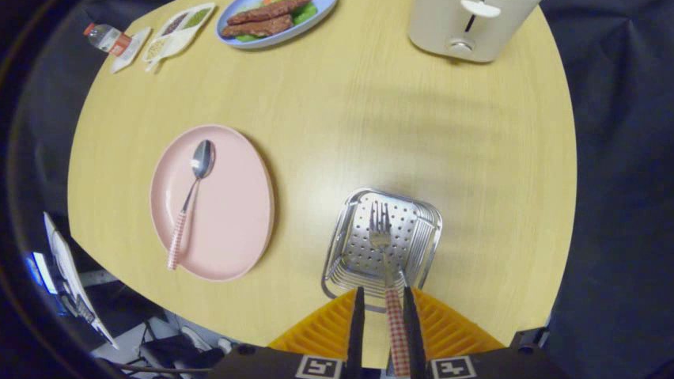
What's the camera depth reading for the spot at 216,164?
30.9cm
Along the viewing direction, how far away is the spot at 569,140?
23.6cm
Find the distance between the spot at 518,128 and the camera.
25.2cm
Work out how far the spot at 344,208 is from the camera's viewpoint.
28.0cm
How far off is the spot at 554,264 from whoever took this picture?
23.9cm
